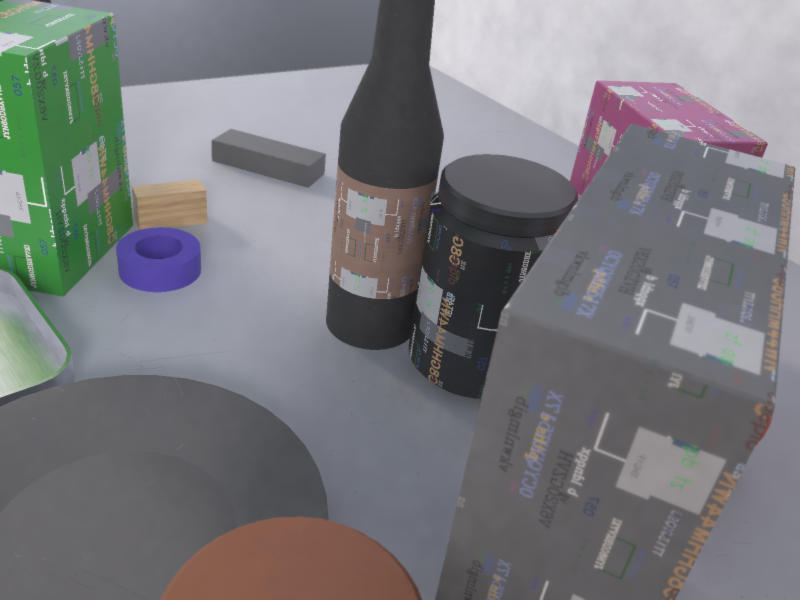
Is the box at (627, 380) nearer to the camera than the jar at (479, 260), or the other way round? the box
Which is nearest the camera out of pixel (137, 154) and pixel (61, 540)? pixel (61, 540)
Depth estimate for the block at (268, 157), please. 0.672 m
